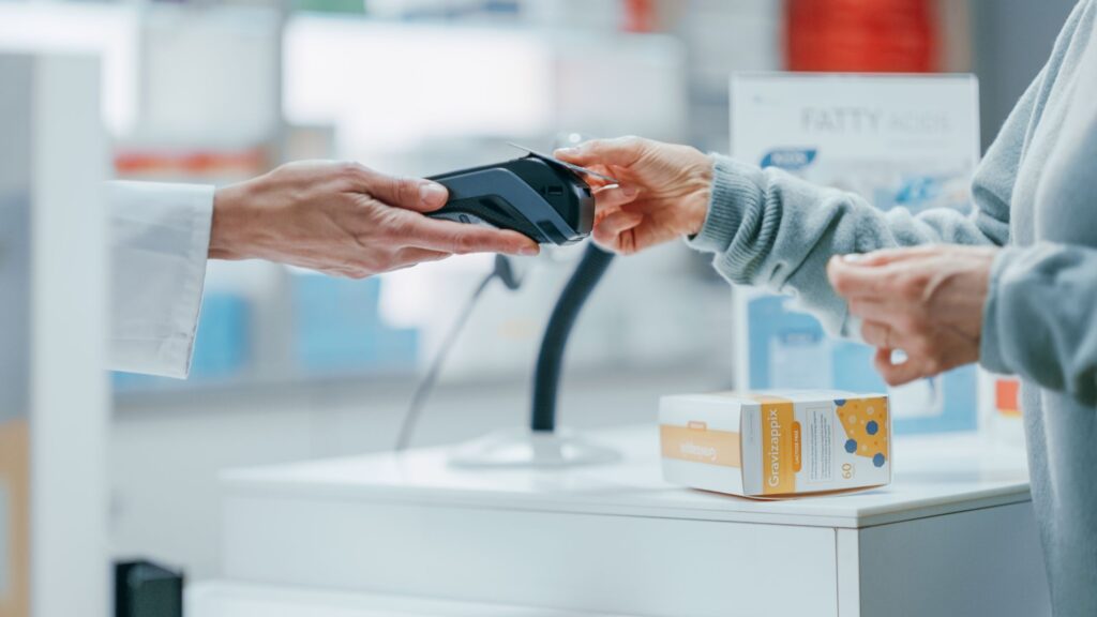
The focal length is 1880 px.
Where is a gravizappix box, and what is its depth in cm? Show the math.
Location: (776, 442)
Edge pixels: (659, 440), (889, 442)
Span in pixels = sqrt((889 - 659)**2 + (442 - 440)**2) = 230 px
Actual span ~ 16.0 cm
Depth = focal length * actual span / span in pixels = 1880 * 16.0 / 230 = 130.8 cm
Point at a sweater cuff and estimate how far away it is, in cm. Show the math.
Location: (994, 316)
Edge pixels: (989, 370), (1002, 250)
Span in pixels = sqrt((1002 - 989)**2 + (370 - 250)**2) = 121 px
Actual span ~ 7.5 cm
Depth = focal length * actual span / span in pixels = 1880 * 7.5 / 121 = 116.5 cm
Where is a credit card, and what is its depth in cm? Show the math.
Location: (566, 164)
Edge pixels: (507, 143), (619, 183)
Span in pixels = sqrt((619 - 507)**2 + (183 - 143)**2) = 119 px
Actual span ~ 9.0 cm
Depth = focal length * actual span / span in pixels = 1880 * 9.0 / 119 = 142.2 cm
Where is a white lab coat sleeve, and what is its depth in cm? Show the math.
Location: (156, 272)
Edge pixels: (150, 373), (162, 184)
Span in pixels = sqrt((162 - 150)**2 + (373 - 184)**2) = 189 px
Actual span ~ 14.0 cm
Depth = focal length * actual span / span in pixels = 1880 * 14.0 / 189 = 139.3 cm
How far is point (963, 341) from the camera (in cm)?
118.0
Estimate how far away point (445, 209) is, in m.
1.416
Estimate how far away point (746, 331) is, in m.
1.679
